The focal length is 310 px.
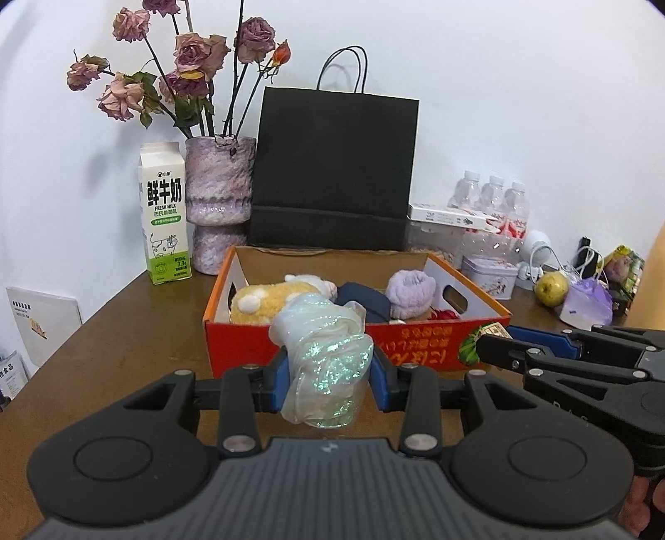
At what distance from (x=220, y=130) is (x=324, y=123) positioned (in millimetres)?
224

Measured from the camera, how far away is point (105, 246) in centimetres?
60.8

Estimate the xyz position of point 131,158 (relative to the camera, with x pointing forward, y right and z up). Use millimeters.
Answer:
(538, -434, 260)

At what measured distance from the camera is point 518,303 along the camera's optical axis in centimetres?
52.3

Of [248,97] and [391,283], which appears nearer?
[391,283]

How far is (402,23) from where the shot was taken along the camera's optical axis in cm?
45.6

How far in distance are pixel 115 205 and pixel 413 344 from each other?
2.230 feet

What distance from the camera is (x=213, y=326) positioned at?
0.818ft

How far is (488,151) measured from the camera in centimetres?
55.9

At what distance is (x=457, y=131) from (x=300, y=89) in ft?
1.07

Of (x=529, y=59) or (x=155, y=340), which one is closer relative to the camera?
(x=155, y=340)

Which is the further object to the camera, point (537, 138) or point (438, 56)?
point (537, 138)

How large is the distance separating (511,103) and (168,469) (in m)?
0.76

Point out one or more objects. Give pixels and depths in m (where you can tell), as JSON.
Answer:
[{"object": "dark blue pouch", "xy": [363, 301]}, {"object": "orange cardboard box", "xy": [415, 344], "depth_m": 0.296}, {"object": "black paper bag", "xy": [334, 166], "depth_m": 0.467}, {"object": "crumpled iridescent plastic wrap", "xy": [328, 357], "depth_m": 0.128}, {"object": "milk carton", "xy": [164, 216], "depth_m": 0.437}]

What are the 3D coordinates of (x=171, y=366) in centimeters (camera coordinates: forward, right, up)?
(29.2, -17.1, -9.5)

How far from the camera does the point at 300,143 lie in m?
0.45

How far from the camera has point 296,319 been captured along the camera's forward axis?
14.8cm

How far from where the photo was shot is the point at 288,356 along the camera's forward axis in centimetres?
12.9
